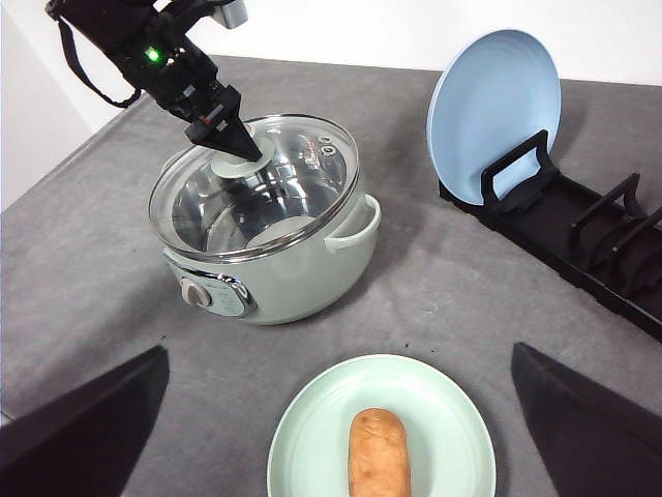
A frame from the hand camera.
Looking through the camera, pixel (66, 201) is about 81.2 cm away.
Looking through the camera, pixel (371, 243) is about 53.0 cm away.
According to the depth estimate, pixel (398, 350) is 50.3 cm from the camera.
